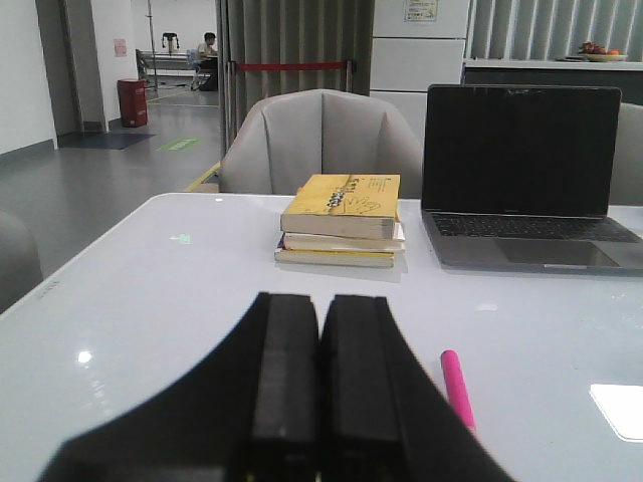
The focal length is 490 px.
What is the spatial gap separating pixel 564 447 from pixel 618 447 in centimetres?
3.9

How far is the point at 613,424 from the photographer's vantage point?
0.373m

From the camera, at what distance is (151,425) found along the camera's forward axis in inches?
2.71

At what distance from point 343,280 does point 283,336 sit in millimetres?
500

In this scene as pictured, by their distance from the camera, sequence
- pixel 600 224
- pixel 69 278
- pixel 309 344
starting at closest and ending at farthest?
1. pixel 309 344
2. pixel 69 278
3. pixel 600 224

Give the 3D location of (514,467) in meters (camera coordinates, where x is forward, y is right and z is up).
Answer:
(0.334, 0.130, -0.167)

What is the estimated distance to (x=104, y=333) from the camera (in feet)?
1.568

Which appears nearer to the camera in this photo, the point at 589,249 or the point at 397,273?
the point at 397,273

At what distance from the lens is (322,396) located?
81 mm

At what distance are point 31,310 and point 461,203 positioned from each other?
0.619 metres

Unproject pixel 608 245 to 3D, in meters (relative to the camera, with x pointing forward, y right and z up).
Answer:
(0.684, 0.394, -0.037)

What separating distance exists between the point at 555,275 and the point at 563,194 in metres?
0.240

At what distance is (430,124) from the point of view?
794mm

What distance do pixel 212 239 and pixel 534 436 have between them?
48.3 centimetres

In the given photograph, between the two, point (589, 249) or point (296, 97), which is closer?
point (589, 249)

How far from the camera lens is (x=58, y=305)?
526mm

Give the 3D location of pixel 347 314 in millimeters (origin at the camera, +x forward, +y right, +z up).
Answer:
(103, 5, -20)

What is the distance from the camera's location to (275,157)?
3.776 feet

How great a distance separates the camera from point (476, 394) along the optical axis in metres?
0.404

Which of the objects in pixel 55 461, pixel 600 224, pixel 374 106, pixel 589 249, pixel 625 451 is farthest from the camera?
pixel 374 106

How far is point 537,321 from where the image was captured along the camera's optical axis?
511mm

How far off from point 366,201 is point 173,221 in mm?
312

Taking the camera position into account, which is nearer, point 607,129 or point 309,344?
point 309,344
